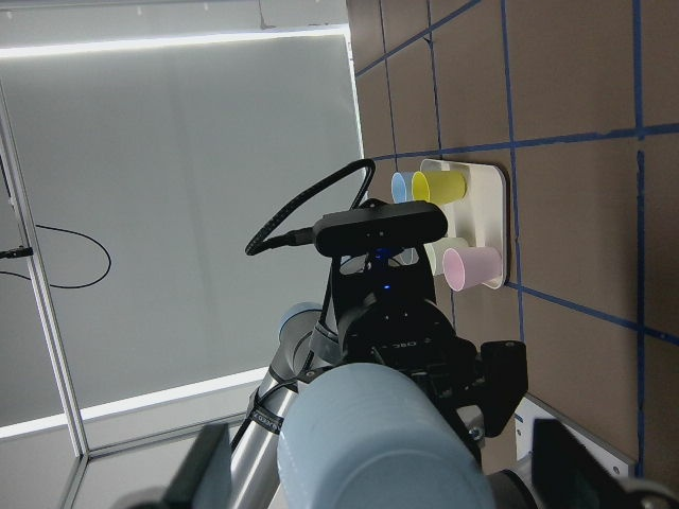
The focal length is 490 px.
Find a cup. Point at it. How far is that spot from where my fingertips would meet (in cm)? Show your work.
Where the fingertips would meet: pixel (377, 432), depth: about 16.0 cm
Cup: pixel (470, 267), depth: about 84.5 cm
Ahead = object depth - fingertip depth = 84.5 - 16.0 = 68.5 cm
Right of the fingertips: about 20.9 cm
Down from the fingertips: about -3.5 cm
Total distance = sqrt(ahead^2 + right^2 + down^2) = sqrt(68.5^2 + 20.9^2 + (-3.5)^2) = 71.7 cm
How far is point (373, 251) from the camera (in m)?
0.324
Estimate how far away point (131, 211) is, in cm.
217.5
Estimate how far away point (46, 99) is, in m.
2.014
